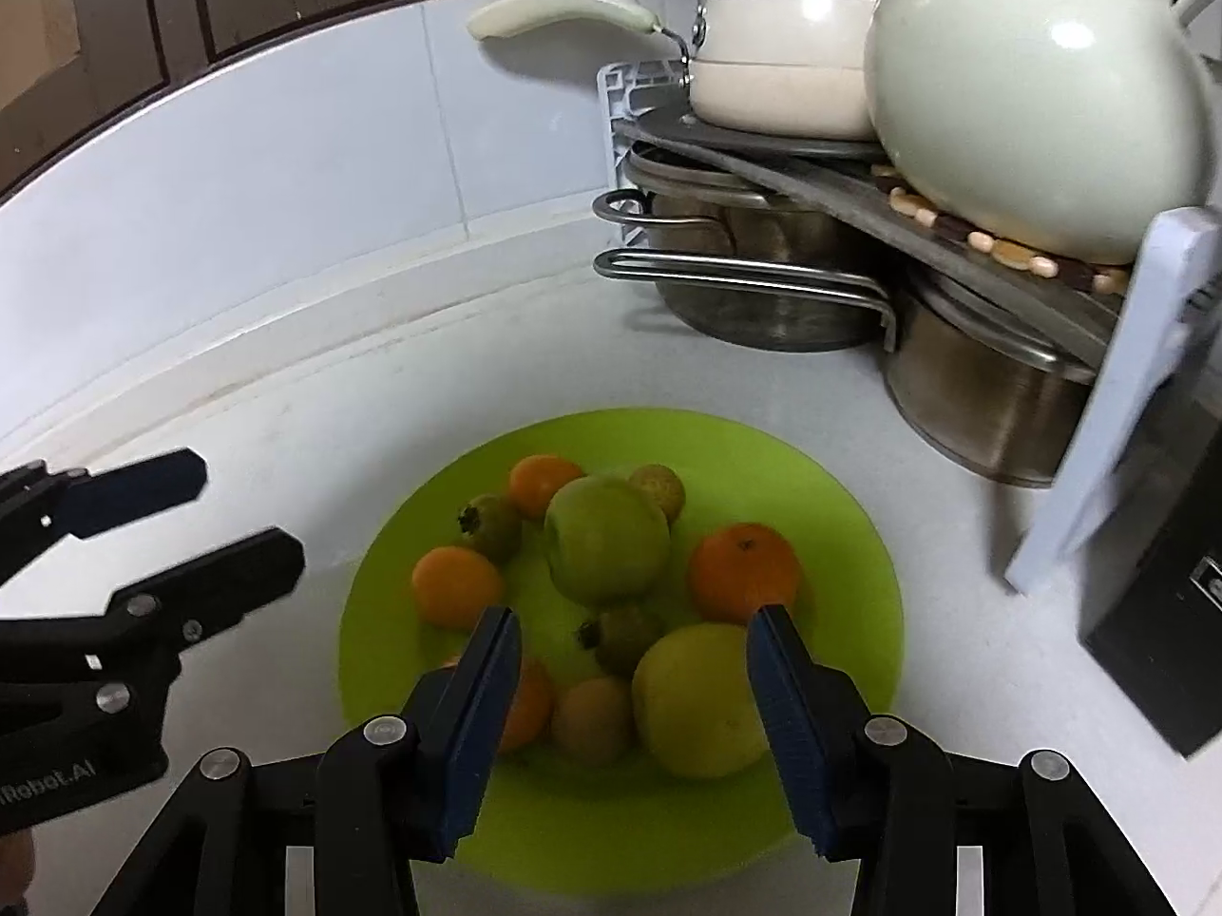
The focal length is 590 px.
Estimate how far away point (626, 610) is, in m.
0.203
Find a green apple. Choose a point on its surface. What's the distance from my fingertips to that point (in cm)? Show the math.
Where the fingertips would meet: pixel (639, 622), depth ≈ 12.9 cm
Green apple: pixel (606, 534), depth ≈ 20.6 cm
Ahead = object depth - fingertip depth = 20.6 - 12.9 = 7.7 cm
Right of the fingertips ≈ -1.1 cm
Down from the fingertips ≈ -1.0 cm
Straight-line distance = sqrt(ahead^2 + right^2 + down^2) = sqrt(7.7^2 + (-1.1)^2 + (-1.0)^2) = 7.8 cm
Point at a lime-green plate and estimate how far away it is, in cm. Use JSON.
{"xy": [559, 826], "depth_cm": 15.9}
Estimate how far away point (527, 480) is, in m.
0.250
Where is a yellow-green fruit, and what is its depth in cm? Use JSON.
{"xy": [696, 710], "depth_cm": 15.3}
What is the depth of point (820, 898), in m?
0.142
